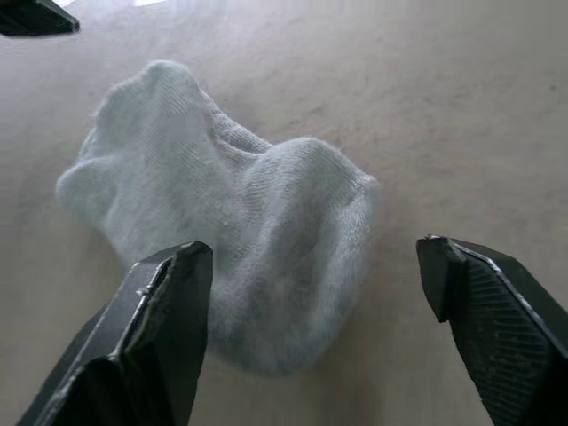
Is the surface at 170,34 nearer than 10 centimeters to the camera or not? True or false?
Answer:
False.
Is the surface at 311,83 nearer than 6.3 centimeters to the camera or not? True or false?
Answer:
False.
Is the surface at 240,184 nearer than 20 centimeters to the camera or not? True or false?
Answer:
True.
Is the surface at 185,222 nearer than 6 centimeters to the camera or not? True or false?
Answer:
False.
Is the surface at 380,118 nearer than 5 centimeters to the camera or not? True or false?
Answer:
False.
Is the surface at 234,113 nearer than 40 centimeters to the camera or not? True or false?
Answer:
True.
